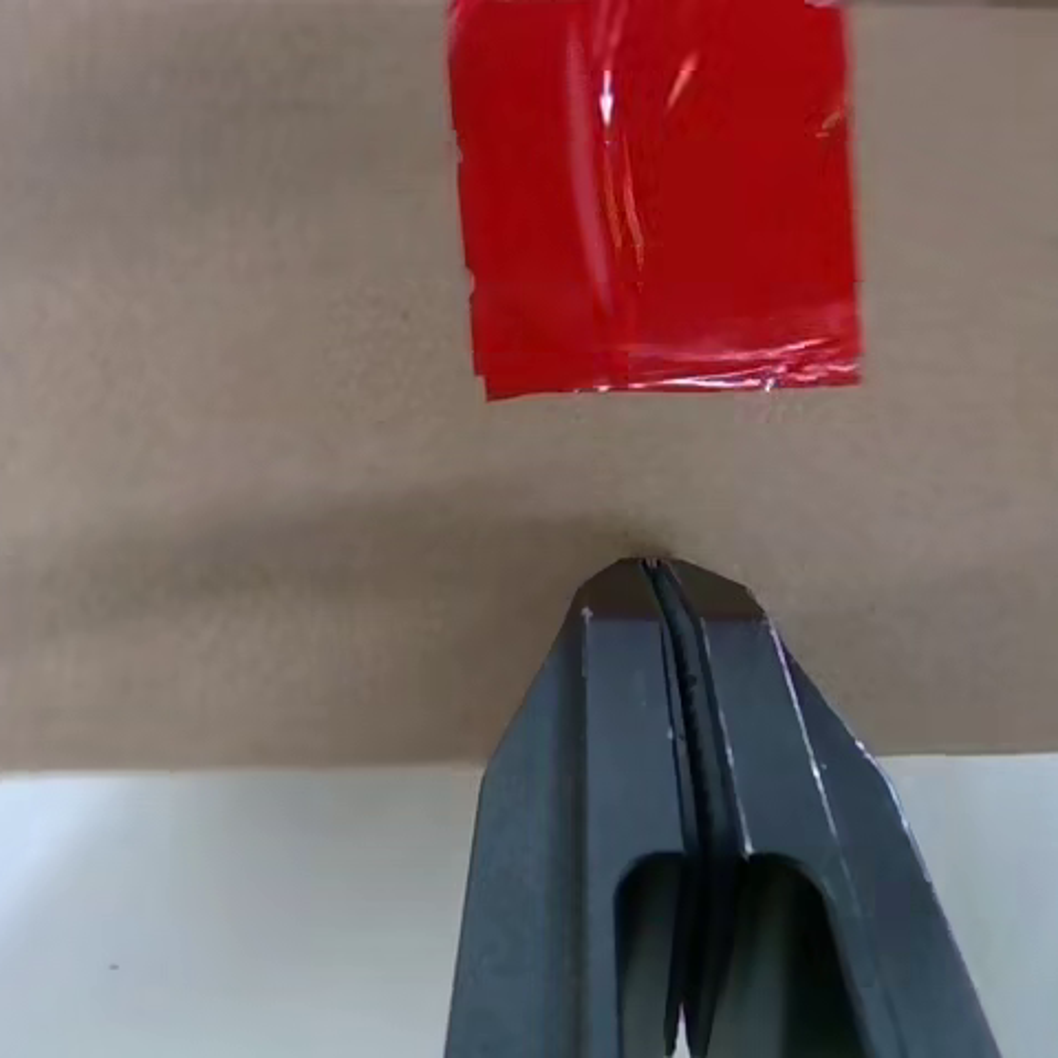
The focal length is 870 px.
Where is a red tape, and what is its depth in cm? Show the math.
Position in the image: (660, 166)
Endpoints: (462, 200), (849, 185)
Apparent span = √((849 − 462)² + (200 − 185)²) = 387 px
Real span ≈ 4.3 cm
Depth = focal length × real span / apparent span = 870 × 4.3 / 387 = 9.7 cm
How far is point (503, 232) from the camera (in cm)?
9.7
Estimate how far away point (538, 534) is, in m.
0.100
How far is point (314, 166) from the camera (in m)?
0.095
